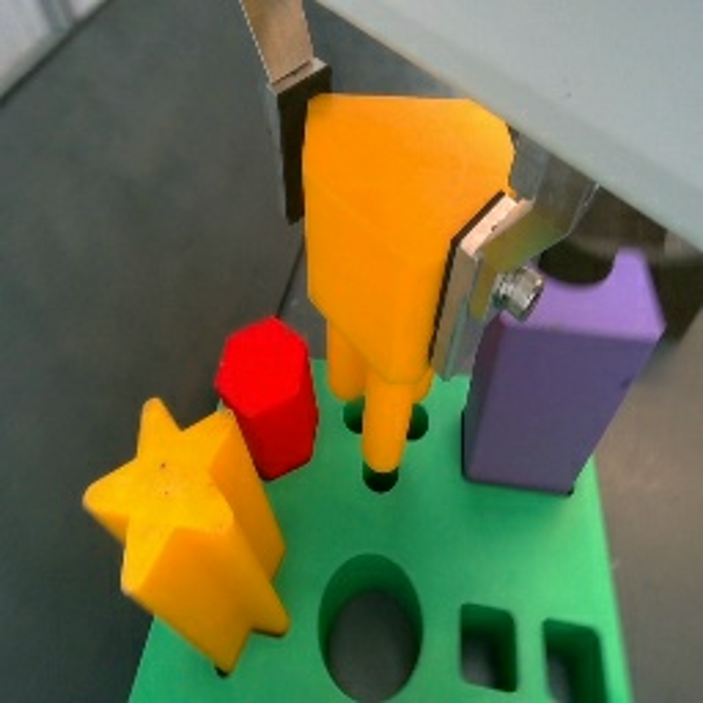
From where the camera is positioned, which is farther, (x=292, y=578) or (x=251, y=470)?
(x=292, y=578)

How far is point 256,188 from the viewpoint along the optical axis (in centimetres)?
39.0

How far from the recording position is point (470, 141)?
13.3cm

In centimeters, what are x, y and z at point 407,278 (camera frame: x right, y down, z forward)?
(1.7, -1.5, 11.0)

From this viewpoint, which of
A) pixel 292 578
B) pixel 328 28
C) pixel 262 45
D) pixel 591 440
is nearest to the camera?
pixel 262 45

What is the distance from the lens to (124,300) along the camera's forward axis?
286 mm

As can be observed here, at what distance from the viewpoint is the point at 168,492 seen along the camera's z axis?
0.144 m

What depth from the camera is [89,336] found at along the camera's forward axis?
0.869ft

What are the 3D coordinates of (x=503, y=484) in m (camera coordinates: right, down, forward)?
(0.090, 0.055, 0.240)

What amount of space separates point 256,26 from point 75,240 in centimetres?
20.5

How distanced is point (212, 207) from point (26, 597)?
0.234 meters

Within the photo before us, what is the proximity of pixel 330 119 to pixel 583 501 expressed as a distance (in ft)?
0.669

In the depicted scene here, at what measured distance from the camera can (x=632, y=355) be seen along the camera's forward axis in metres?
0.166

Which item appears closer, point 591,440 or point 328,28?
point 591,440

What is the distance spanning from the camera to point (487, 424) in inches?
8.27

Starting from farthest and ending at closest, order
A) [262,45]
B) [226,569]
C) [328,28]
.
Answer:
[328,28]
[226,569]
[262,45]

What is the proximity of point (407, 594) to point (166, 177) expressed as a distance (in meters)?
0.280

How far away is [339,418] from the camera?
271mm

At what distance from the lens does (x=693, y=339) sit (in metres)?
0.340

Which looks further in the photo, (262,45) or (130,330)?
(130,330)

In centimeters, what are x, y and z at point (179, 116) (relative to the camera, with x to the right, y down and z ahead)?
(-13.3, -14.6, 34.9)

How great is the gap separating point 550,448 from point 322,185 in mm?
159

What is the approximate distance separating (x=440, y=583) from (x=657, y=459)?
0.187 meters
